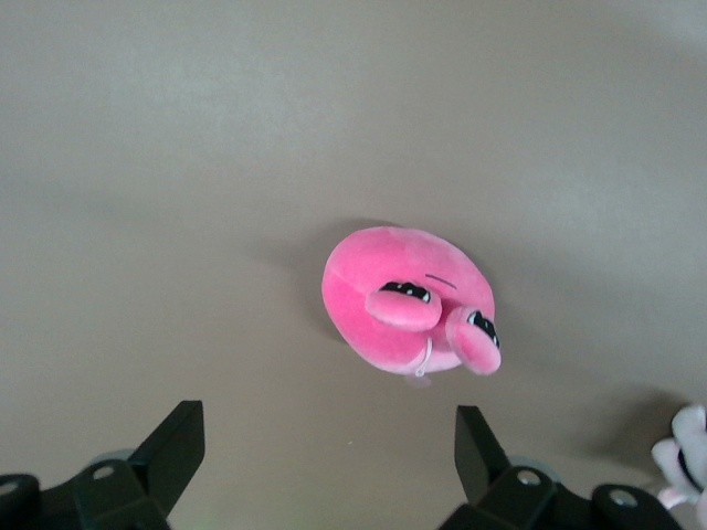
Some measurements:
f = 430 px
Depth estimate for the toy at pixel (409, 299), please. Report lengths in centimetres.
33.6 centimetres
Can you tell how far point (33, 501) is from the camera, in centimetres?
10.0 centimetres
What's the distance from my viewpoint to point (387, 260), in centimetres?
39.6 centimetres
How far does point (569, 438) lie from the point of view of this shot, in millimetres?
560 millimetres
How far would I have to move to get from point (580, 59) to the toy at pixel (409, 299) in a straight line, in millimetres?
339 millimetres
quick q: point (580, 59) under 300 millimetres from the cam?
no
